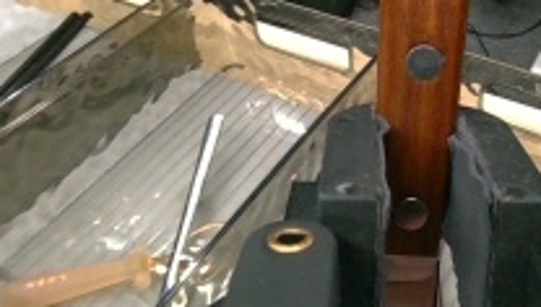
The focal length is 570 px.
is the surface at (55, 133) nearer to camera compared to the surface at (352, 238)
True or false? false
is the surface at (222, 253) nearer to camera compared to the surface at (516, 37)
True or false? true
is the surface at (336, 45) nearer to camera compared to the surface at (339, 209)
True or false? false
please estimate depth for the surface at (180, 6) about 16.3 inches
